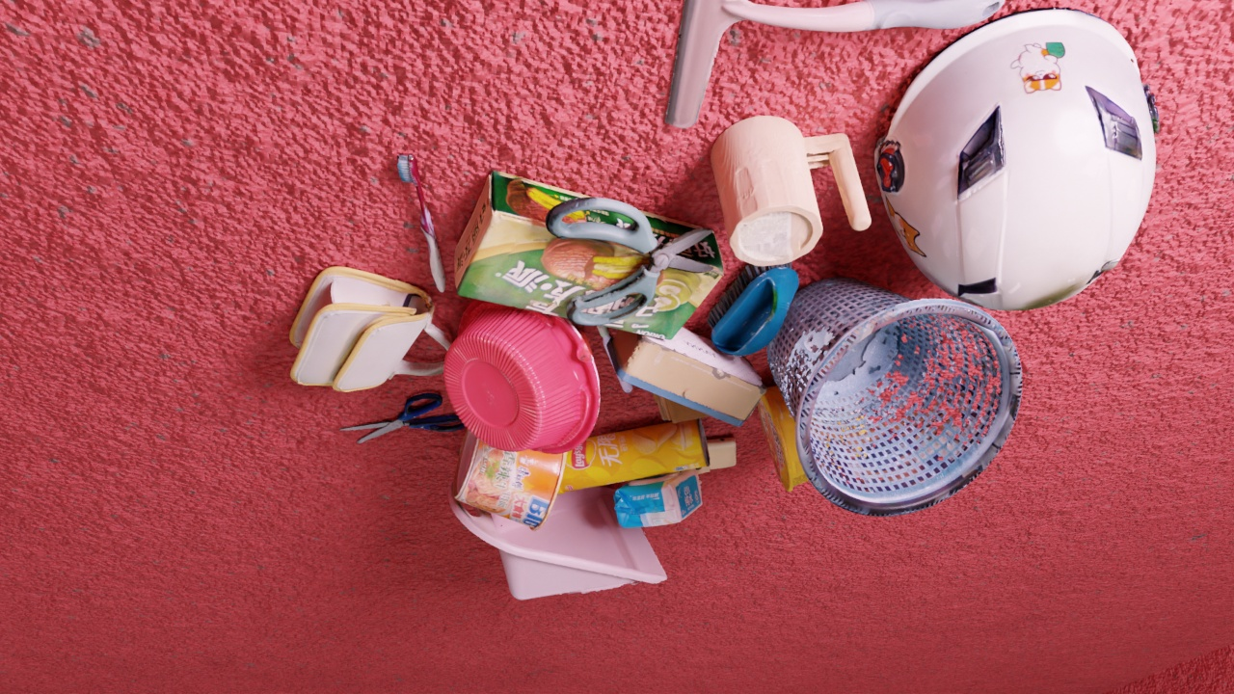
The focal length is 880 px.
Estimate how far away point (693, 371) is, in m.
0.952
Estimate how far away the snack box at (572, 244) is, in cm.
85.8
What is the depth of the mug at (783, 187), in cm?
76.8
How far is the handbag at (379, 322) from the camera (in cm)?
95.8
